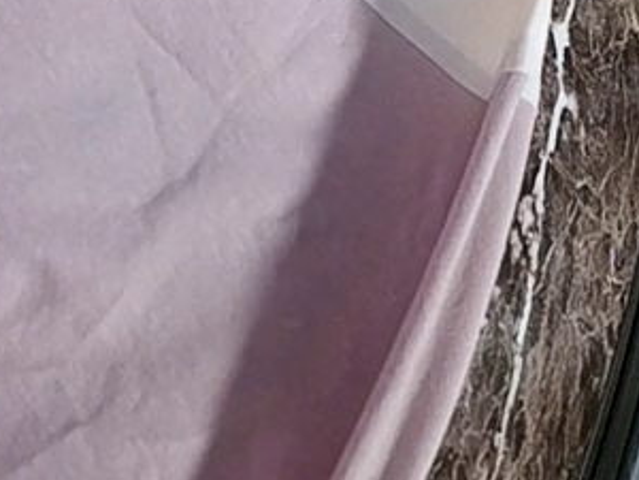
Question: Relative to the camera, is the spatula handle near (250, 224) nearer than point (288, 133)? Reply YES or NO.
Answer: Spatula handle not visible.

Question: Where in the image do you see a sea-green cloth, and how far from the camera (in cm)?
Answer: Sea-green cloth not found.

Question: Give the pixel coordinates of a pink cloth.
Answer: (24, 235)

